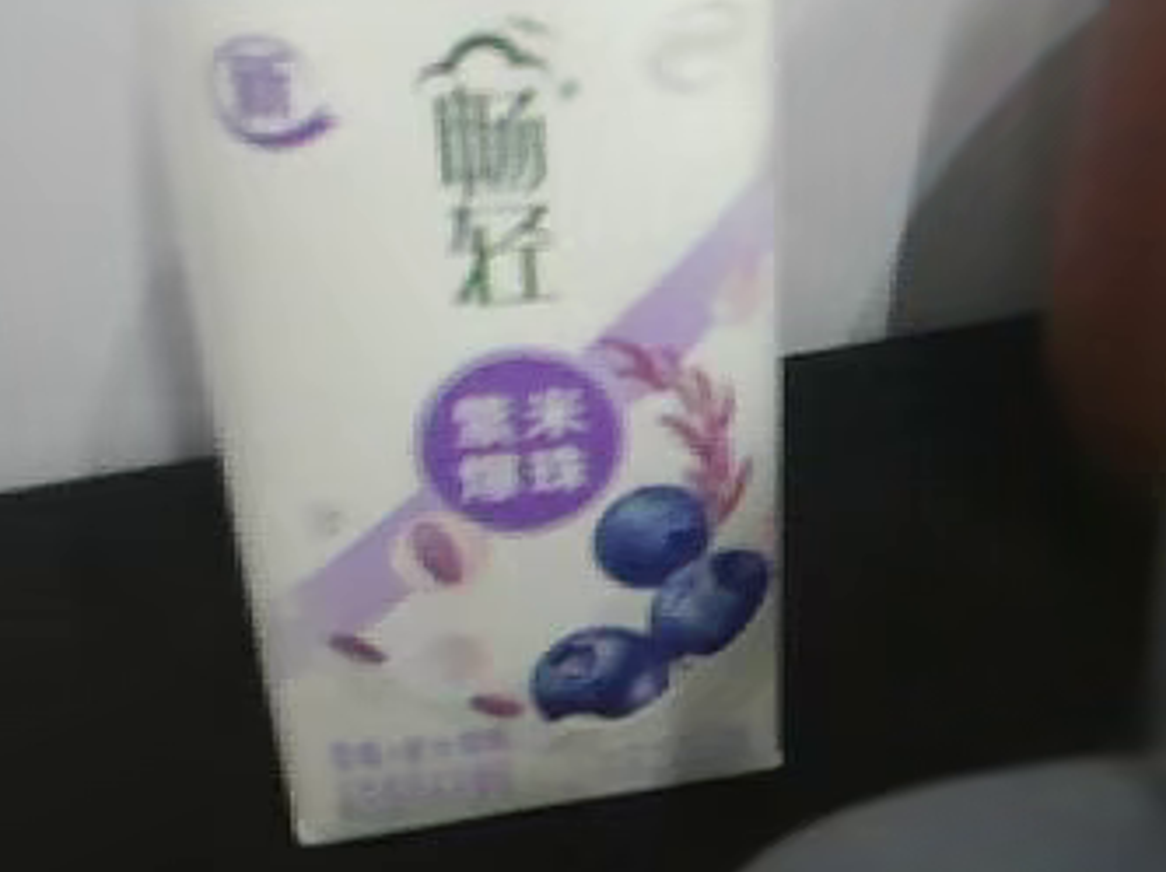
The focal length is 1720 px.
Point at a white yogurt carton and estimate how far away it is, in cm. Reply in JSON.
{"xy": [470, 313], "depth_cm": 15.3}
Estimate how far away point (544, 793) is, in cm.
18.1
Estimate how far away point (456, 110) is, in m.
0.14
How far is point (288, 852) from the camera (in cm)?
17.9
